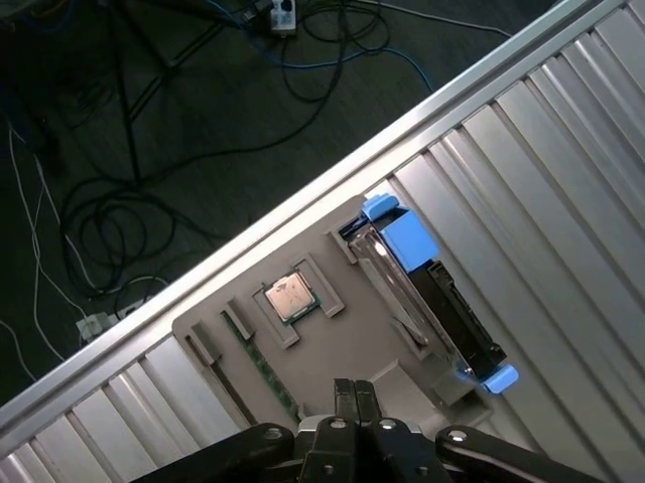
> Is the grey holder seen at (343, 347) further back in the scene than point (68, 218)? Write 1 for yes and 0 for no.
0
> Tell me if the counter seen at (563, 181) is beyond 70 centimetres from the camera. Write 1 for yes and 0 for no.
0
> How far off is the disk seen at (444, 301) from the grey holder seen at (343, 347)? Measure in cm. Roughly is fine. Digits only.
16
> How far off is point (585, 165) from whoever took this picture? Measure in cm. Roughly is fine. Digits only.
37
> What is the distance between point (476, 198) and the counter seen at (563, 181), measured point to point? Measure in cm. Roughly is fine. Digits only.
8
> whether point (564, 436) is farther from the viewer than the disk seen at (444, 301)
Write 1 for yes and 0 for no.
1
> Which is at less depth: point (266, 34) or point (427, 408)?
point (427, 408)
